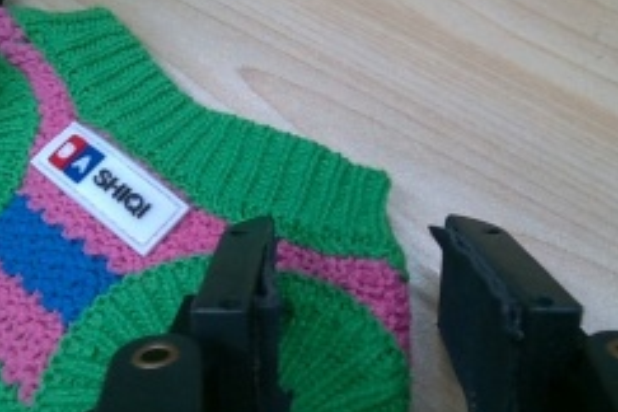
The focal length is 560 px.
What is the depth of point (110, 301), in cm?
9.5
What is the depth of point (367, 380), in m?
0.084
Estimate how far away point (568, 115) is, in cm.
13.0
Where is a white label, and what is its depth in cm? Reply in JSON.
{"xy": [90, 169], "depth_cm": 12.5}
